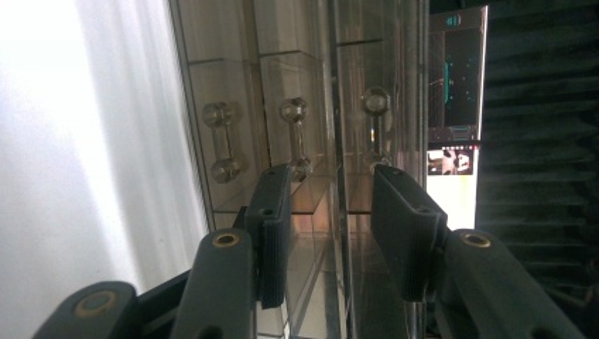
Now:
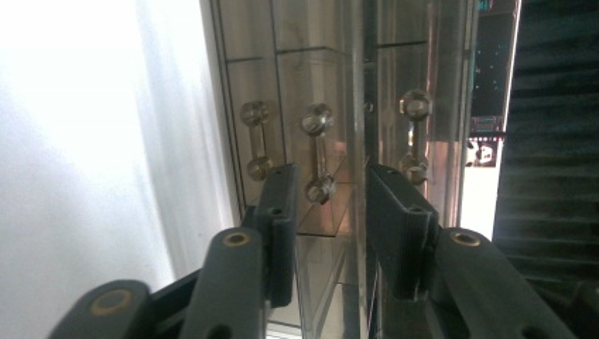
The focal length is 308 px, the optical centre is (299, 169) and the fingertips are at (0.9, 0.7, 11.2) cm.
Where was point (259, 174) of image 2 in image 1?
[223, 176]
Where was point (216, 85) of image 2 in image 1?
[178, 88]
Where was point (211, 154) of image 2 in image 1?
[175, 159]
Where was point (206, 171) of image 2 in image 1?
[171, 176]
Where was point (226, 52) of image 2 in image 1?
[188, 55]
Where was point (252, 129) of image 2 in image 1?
[214, 130]
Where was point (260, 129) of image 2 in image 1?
[224, 130]
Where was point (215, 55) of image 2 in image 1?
[177, 58]
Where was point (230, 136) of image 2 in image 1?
[195, 140]
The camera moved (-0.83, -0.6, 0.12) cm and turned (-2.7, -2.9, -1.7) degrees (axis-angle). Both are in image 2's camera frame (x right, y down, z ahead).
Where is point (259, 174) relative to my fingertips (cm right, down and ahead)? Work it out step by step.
Same point in image 1: (223, 176)
Lens distortion: small
With the camera's turn undone = (223, 176) rotated by (2.7, 2.9, 1.7) degrees = (239, 159)
Shift in x = 239 - 259 = -20 px
Pixels from centre = 239 - 299 = -60 px
Depth = (focal length * move right - pixels from centre * move ahead) / shift = (308 * (-0.83) - (-60) * 0.12) / (-20) = (-255.64 - (-7.2)) / (-20) = -248.44 / (-20) = 12.4 cm
Right of the camera = (x - centre x) * depth / focal length = (259 - 299) * 12.4 / 308 = -1.6 cm
Down from the camera = (y - centre y) * depth / focal length = (174 - 169) * 12.4 / 308 = 0.2 cm
Offset = (right, down, depth) - fingertips = (-1.6, 0.2, 12.4) - (0.9, 0.7, 11.2) = (-2.5, -0.5, 1.2) cm
Would the fingertips close on that exact spot? maybe
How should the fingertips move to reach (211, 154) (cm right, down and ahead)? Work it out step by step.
Same point in image 1: (175, 159)
Lens distortion: small
With the camera's turn undone = (175, 159) rotated by (2.7, 2.9, 1.7) degrees = (193, 141)
Shift in x = 193 - 211 = -18 px
Pixels from centre = 193 - 299 = -106 px
Depth = (focal length * move right - pixels from centre * move ahead) / shift = (308 * (-0.83) - (-106) * 0.12) / (-18) = (-255.64 - (-12.72)) / (-18) = -242.92 / (-18) = 13.5 cm
Right of the camera = (x - centre x) * depth / focal length = (211 - 299) * 13.5 / 308 = -3.9 cm
Down from the camera = (y - centre y) * depth / focal length = (154 - 169) * 13.5 / 308 = -0.7 cm
Offset = (right, down, depth) - fingertips = (-3.9, -0.7, 13.5) - (0.9, 0.7, 11.2) = (-4.8, -1.4, 2.3) cm
Would the fingertips close on that exact spot? no
